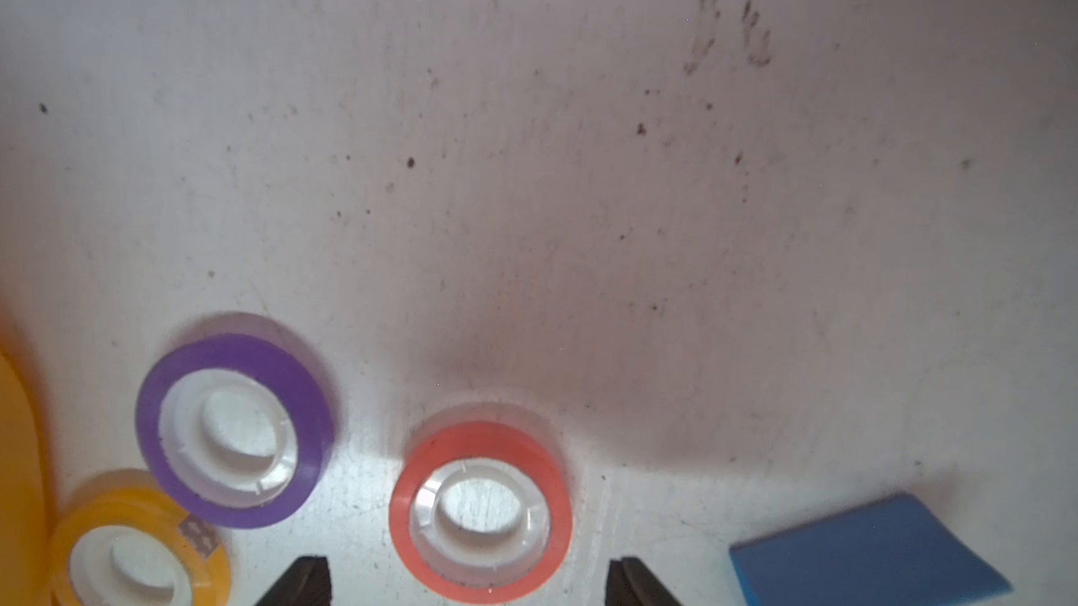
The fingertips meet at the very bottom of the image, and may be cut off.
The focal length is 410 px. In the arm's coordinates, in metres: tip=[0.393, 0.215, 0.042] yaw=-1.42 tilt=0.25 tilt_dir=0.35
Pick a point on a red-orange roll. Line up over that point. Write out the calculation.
Red-orange roll: at (480, 439)
Going straight down, the gripper lands at: (489, 502)
Gap right in the picture ≈ -0.003 m
Gap up in the picture ≈ 0.022 m
Picture right, in the arm's axes = (cos(yaw), sin(yaw)) = (cos(-1.42), sin(-1.42)) = (0.150, -0.989)
Picture up, in the arm's axes = (-sin(yaw), cos(yaw)) = (0.989, 0.150)
Move = gap right × picture right + gap up × picture up = -0.003 × (0.150, -0.989) + 0.022 × (0.989, 0.150) = (0.021, 0.006) m
New position = tip + move = (0.393, 0.215) + (0.021, 0.006) = (0.414, 0.221) m
Length of the move = √(0.021² + 0.006²) = 0.022 m
Already lined up (within 0.02 m)? 0.022 ≥ 0.02, so no
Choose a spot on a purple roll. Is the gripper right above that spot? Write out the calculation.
Purple roll: at (235, 355)
Going straight down, the gripper lands at: (489, 502)
Gap right in the picture ≈ -0.069 m
Gap up in the picture ≈ 0.043 m
Picture right, in the arm's axes = (cos(yaw), sin(yaw)) = (cos(-1.42), sin(-1.42)) = (0.150, -0.989)
Picture up, in the arm's axes = (-sin(yaw), cos(yaw)) = (0.989, 0.150)
Move = gap right × picture right + gap up × picture up = -0.069 × (0.150, -0.989) + 0.043 × (0.989, 0.150) = (0.032, 0.075) m
New position = tip + move = (0.393, 0.215) + (0.032, 0.075) = (0.425, 0.290) m
Length of the move = √(0.032² + 0.075²) = 0.082 m
Lined up (within 0.02 m)? 0.082 ≥ 0.02, so no
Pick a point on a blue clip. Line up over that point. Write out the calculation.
Blue clip: at (865, 566)
Going straight down, the gripper lands at: (489, 502)
Gap right in the picture ≈ 0.099 m
Gap up in the picture ≈ -0.006 m
Picture right, in the arm's axes = (cos(yaw), sin(yaw)) = (cos(-1.42), sin(-1.42)) = (0.150, -0.989)
Picture up, in the arm's axes = (-sin(yaw), cos(yaw)) = (0.989, 0.150)
Move = gap right × picture right + gap up × picture up = 0.099 × (0.150, -0.989) + (-0.006) × (0.989, 0.150) = (0.009, -0.099) m
New position = tip + move = (0.393, 0.215) + (0.009, -0.099) = (0.402, 0.116) m
Length of the move = √(0.009² + (-0.099)²) = 0.099 m
Already lined up (within 0.02 m)? 0.099 ≥ 0.02, so no
